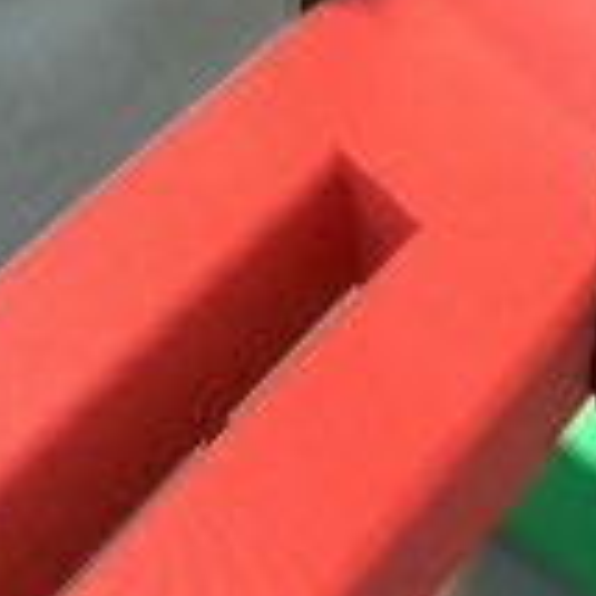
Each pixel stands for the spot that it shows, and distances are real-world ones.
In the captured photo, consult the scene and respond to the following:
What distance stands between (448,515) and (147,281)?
50mm

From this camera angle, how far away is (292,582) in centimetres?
10.4

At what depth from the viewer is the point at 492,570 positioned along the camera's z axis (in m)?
0.305

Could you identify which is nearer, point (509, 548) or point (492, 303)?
point (492, 303)

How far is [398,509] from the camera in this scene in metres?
0.106

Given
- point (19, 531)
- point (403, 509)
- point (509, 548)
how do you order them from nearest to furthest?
1. point (403, 509)
2. point (19, 531)
3. point (509, 548)

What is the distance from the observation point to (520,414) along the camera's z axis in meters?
0.116

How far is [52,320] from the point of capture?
131 millimetres

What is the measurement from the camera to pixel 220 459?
114 millimetres

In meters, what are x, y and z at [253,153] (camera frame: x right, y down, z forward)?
(-0.006, -0.017, 0.138)

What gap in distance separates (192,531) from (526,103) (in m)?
0.069

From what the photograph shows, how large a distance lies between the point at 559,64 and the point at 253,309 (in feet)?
0.184

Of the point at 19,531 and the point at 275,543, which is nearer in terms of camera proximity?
the point at 275,543

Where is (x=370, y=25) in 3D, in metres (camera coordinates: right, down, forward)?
(0.012, -0.034, 0.146)

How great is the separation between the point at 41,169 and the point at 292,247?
29.8 centimetres

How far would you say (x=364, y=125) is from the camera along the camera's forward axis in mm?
136

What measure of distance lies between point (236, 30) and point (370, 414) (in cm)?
37.6

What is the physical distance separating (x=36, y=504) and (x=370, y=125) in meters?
0.064

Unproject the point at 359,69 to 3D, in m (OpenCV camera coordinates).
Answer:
(0.010, -0.027, 0.142)

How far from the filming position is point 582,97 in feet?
0.427

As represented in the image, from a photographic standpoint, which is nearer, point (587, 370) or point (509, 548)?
point (587, 370)

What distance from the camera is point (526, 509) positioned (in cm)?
30.2

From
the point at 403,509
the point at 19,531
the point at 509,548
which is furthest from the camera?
the point at 509,548
